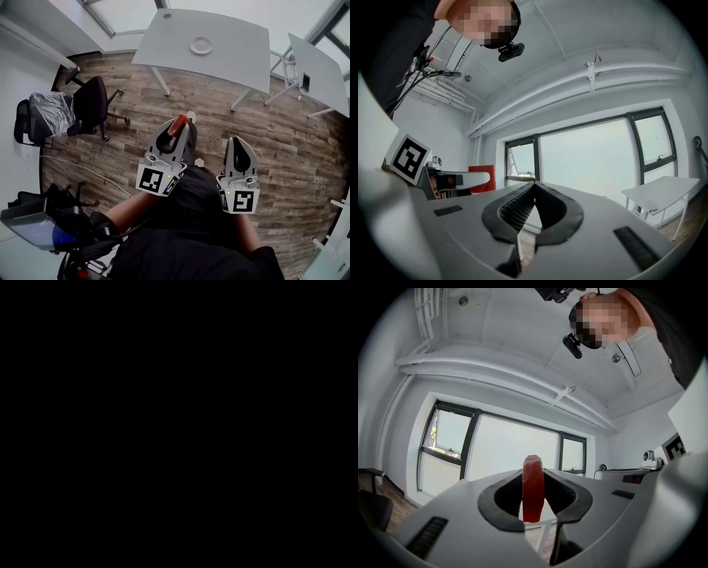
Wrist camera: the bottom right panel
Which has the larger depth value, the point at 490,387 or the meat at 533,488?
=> The point at 490,387.
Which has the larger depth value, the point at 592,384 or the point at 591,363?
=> The point at 592,384.
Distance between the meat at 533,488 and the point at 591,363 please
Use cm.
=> Around 210 centimeters.
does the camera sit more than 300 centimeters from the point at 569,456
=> No.
